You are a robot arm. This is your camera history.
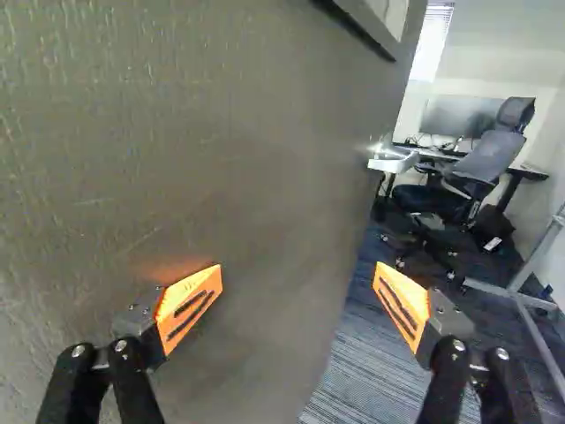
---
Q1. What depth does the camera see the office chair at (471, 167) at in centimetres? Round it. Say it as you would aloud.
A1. one hundred forty-nine centimetres

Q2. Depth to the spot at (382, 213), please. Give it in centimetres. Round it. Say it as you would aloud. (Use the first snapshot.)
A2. two hundred fifty-one centimetres

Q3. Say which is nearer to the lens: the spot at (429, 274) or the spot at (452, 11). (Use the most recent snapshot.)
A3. the spot at (429, 274)

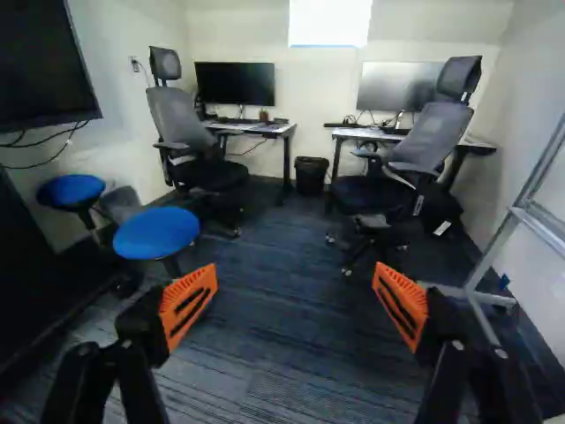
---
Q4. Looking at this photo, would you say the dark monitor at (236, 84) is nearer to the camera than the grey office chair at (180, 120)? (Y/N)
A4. N

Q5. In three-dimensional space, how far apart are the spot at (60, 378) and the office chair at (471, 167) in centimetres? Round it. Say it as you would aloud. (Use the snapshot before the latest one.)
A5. two hundred four centimetres

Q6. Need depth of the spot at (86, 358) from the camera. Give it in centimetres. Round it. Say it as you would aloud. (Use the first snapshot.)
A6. ten centimetres

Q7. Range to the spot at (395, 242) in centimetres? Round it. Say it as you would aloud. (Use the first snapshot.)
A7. one hundred ninety-six centimetres

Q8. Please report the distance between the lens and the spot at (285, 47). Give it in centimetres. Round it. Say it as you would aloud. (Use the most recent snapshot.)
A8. one hundred ninety-eight centimetres

